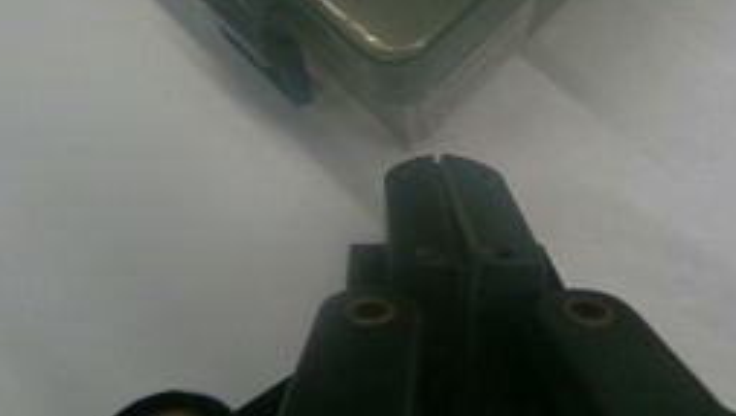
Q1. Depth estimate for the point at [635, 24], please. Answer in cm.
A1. 13.9 centimeters

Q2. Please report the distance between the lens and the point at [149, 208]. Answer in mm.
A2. 144 millimeters

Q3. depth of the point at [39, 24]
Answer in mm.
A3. 159 millimeters

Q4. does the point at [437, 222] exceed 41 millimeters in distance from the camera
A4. Yes

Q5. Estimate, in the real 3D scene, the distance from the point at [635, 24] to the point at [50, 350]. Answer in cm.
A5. 14.8 centimeters

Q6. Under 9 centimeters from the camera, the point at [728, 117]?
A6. No

